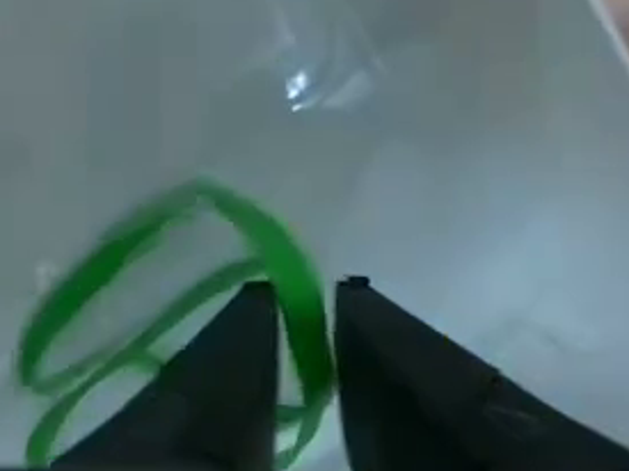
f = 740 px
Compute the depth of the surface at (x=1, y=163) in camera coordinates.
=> 14.1 cm
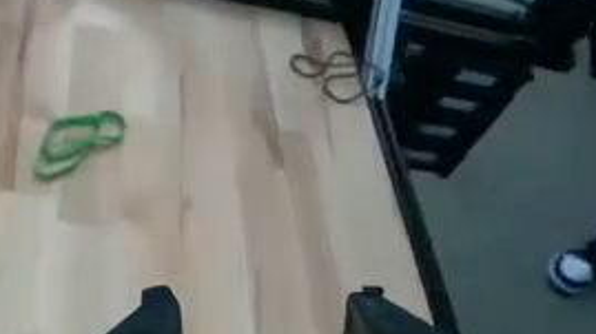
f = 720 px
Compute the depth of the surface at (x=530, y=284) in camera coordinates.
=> 195.5 cm
